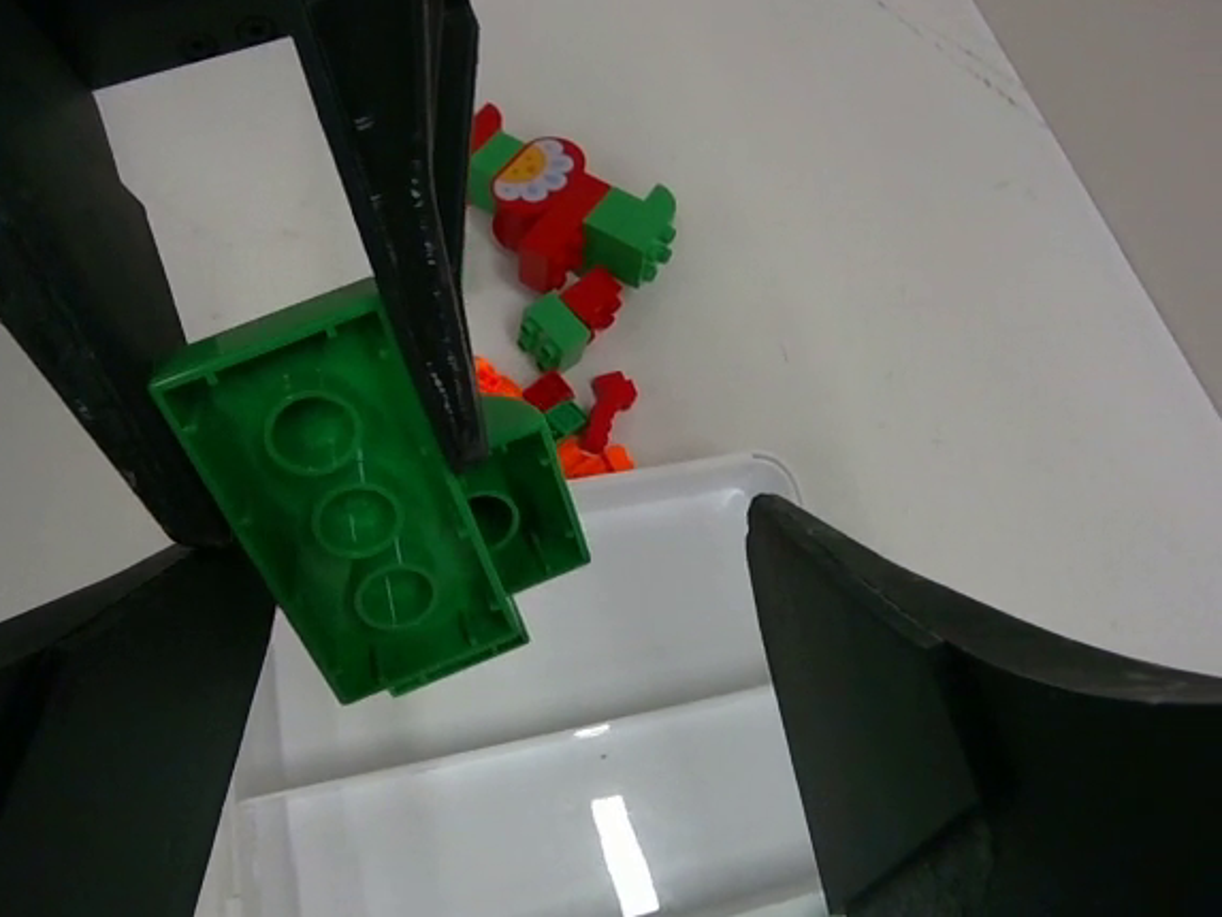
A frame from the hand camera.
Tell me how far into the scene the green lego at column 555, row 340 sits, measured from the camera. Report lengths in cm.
43.0cm.
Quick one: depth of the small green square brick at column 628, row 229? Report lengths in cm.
44.1cm.
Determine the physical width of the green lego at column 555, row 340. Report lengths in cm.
3.7cm.
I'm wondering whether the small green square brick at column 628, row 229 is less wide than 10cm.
Yep.
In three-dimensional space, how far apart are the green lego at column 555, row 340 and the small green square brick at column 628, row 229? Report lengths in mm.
71mm.
